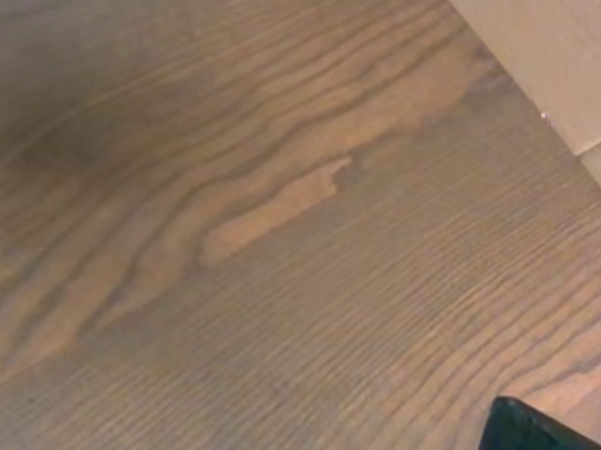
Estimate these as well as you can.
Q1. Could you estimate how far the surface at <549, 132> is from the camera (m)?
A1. around 0.469 metres

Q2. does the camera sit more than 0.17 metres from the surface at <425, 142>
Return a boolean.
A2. true

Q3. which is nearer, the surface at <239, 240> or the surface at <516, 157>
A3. the surface at <239, 240>

